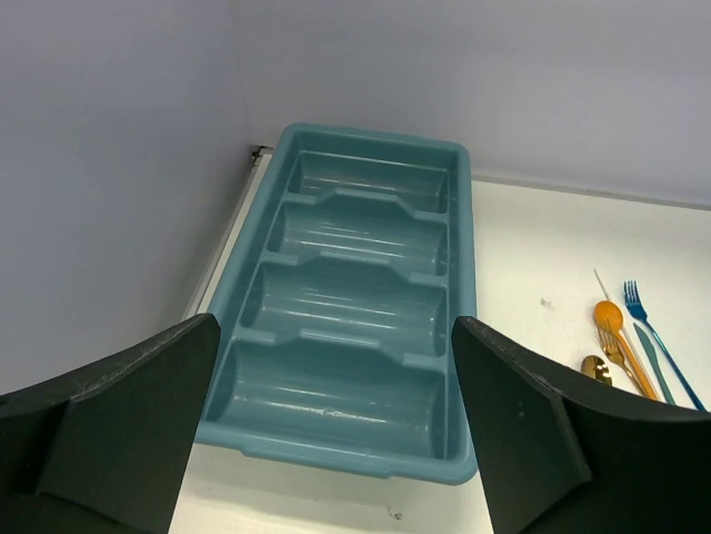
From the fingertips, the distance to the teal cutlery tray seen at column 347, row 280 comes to 0.426 m.
